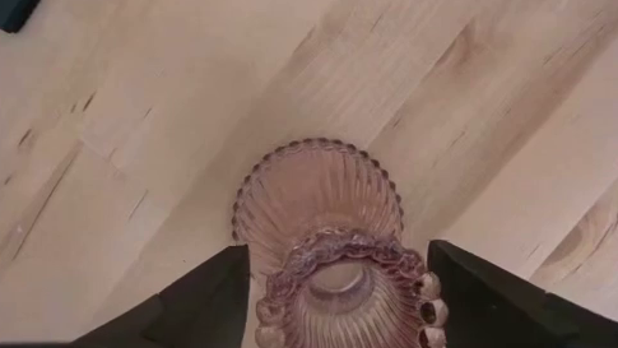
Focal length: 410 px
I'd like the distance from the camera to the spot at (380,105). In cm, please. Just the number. 16.6
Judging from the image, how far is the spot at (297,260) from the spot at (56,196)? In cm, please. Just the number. 12.7
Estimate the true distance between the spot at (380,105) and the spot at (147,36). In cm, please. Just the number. 9.4
